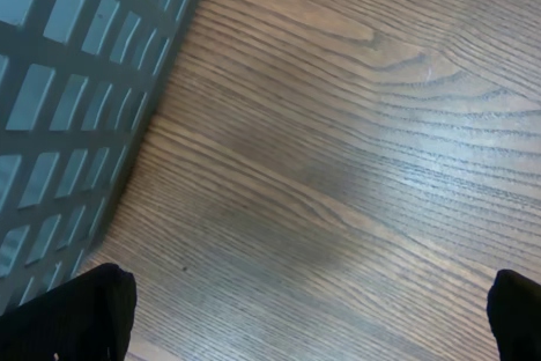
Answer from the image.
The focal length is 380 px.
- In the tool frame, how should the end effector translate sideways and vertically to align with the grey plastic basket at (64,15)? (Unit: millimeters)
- left 89 mm, then up 58 mm
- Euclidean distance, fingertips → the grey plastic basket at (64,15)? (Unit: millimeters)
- around 130 mm
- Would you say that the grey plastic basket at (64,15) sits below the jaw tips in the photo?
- no
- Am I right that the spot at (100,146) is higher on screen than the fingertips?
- yes
